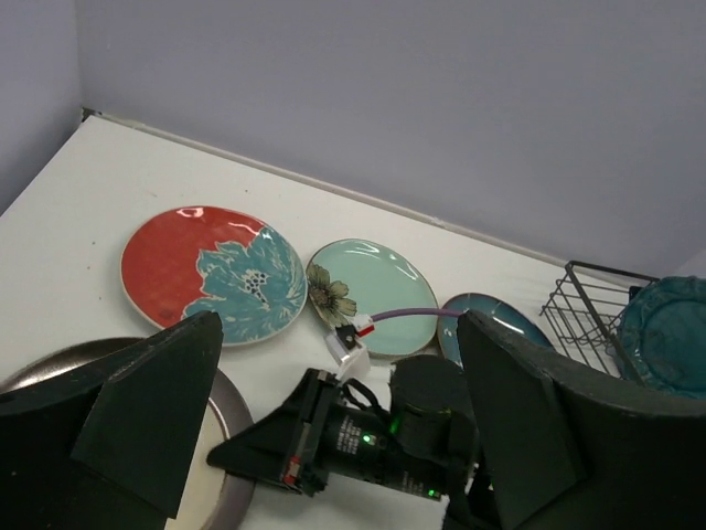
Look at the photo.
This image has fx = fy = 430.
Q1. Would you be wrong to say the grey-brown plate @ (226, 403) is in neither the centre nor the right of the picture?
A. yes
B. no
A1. B.

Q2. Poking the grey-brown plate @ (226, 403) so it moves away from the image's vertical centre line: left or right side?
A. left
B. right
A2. B.

